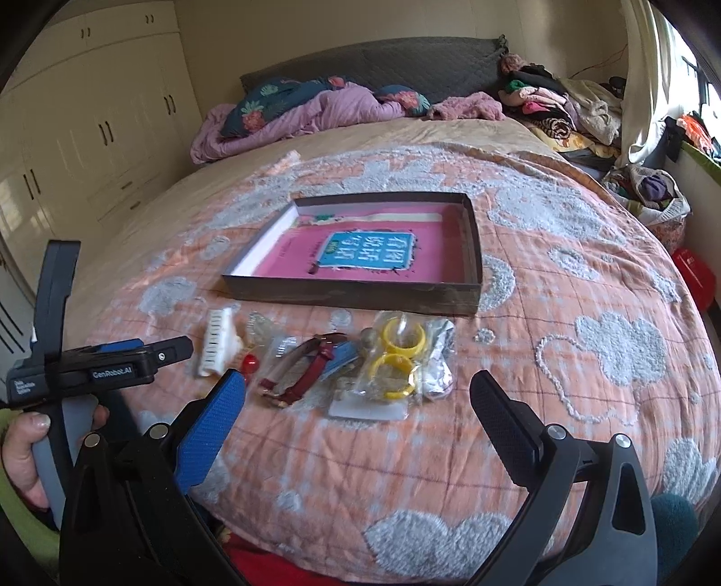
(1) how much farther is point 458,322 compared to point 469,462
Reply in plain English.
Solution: The gap is 3.8 in.
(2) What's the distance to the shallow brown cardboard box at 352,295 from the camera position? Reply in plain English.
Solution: The depth is 11.2 in.
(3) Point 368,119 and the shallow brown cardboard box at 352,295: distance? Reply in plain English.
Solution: Around 56.0 in, point to point.
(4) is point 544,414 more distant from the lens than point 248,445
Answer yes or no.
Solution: No.
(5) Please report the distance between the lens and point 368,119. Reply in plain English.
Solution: 51.7 in or so.
